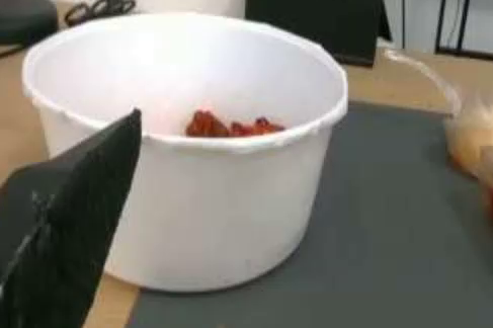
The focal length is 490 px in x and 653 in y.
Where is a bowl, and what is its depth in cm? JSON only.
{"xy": [217, 207], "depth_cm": 29.9}
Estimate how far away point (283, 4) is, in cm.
73.1
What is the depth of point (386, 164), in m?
0.502
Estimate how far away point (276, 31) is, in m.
0.459
